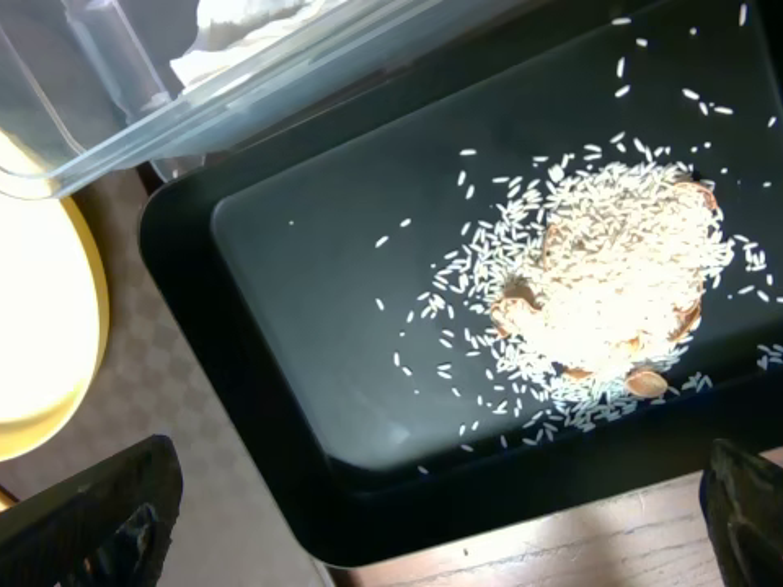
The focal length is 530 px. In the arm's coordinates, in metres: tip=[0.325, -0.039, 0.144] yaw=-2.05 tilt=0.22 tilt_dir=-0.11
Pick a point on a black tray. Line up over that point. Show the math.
Black tray: at (269, 282)
Where the gripper would land: (462, 294)
Gap right in the image ≈ -0.092 m
Gap up in the image ≈ 0.003 m
Image right, in the arm's axes = (cos(yaw), sin(yaw)) = (cos(-2.05), sin(-2.05)) = (-0.461, -0.887)
Image up, in the arm's axes = (-sin(yaw), cos(yaw)) = (0.887, -0.461)
Move = gap right × image right + gap up × image up = -0.092 × (-0.461, -0.887) + 0.003 × (0.887, -0.461) = (0.045, 0.080) m
New position = tip + move = (0.325, -0.039) + (0.045, 0.080) = (0.370, 0.041) m
Distance to move = √(0.045² + 0.080²) = 0.092 m
Lined up already (within 0.02 m)? 0.092 ≥ 0.02, so no
